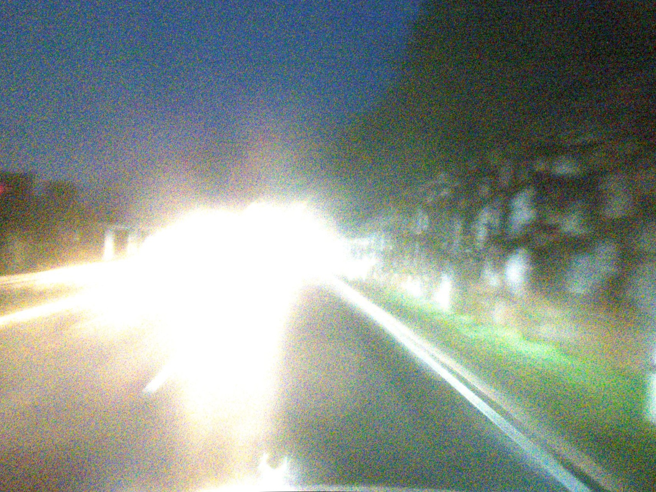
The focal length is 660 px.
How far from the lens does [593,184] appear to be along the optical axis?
26.3ft

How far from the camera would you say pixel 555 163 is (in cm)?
924

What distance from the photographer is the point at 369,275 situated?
27155mm

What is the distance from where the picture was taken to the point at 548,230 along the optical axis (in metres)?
9.19

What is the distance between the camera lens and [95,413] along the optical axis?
5.86 metres

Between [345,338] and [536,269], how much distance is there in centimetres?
319

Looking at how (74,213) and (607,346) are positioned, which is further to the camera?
(74,213)

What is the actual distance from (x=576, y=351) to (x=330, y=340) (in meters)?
4.08

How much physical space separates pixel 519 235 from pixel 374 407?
4.91 m

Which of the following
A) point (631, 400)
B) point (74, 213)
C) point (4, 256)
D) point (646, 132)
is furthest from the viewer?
point (74, 213)

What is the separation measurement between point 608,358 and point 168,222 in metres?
38.7

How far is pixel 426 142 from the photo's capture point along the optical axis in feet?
104

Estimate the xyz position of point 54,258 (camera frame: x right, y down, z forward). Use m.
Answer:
(-7.44, 0.33, 17.84)

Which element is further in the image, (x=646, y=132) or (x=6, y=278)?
(x=6, y=278)

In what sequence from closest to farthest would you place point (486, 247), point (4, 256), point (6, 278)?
point (486, 247) < point (6, 278) < point (4, 256)

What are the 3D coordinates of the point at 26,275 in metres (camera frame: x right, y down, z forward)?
(-6.90, 0.64, 15.00)

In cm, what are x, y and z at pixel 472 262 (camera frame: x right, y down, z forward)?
(276, 30, 1273)

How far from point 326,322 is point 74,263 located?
9.67 metres

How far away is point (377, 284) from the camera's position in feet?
73.5

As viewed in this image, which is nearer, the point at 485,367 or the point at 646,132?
the point at 646,132

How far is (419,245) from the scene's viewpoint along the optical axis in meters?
17.6

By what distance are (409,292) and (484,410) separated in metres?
10.9

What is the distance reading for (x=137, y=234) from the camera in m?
30.5
